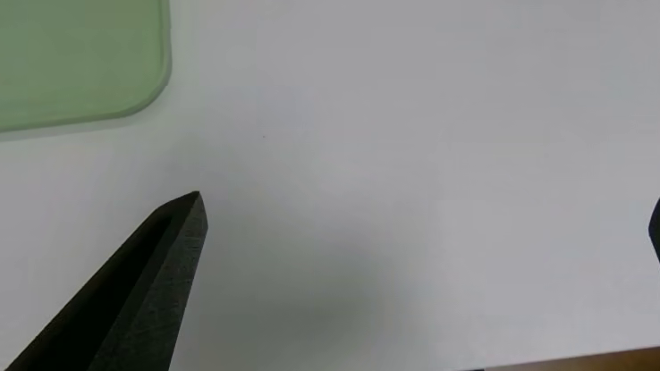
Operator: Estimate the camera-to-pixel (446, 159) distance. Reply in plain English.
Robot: Maybe 336 mm.
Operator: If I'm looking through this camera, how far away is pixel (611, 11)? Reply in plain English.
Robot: Roughly 352 mm from the viewpoint.
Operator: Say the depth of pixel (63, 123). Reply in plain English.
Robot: Maybe 359 mm.
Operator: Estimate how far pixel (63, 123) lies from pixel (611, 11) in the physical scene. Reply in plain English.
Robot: Close to 336 mm.
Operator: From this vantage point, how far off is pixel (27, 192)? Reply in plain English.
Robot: Approximately 350 mm.
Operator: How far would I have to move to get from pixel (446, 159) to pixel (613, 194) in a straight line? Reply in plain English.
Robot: That's roughly 98 mm.
